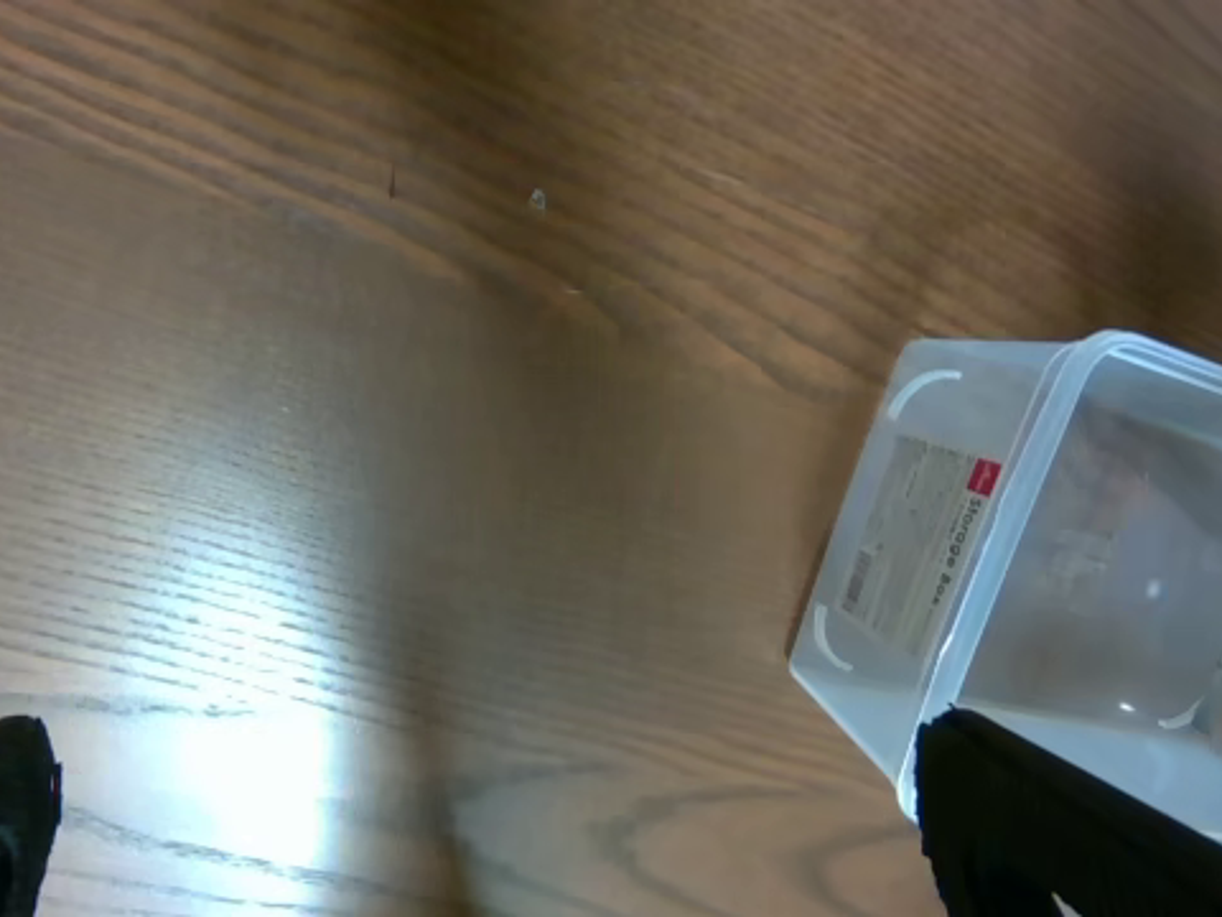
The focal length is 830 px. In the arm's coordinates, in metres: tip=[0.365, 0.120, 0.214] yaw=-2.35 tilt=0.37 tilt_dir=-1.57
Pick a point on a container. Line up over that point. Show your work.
Container: at (1090, 472)
Spot straight below the gripper: (357, 431)
Error right in the image ≈ 0.355 m
Error up in the image ≈ -0.030 m
Image right, in the arm's axes = (cos(yaw), sin(yaw)) = (cos(-2.35), sin(-2.35)) = (-0.703, -0.711)
Image up, in the arm's axes = (-sin(yaw), cos(yaw)) = (0.711, -0.703)
Move = error right * image right + error up * image up = 0.355 * (-0.703, -0.711) + (-0.030) * (0.711, -0.703) = (-0.271, -0.231) m
Target = tip + move = (0.365, 0.120) + (-0.271, -0.231) = (0.094, -0.111) m
Distance to move = sqrt((-0.271)^2 + (-0.231)^2) = 0.356 m
Lined up to begin with (within 0.02 m)? 0.356 >= 0.02, so no
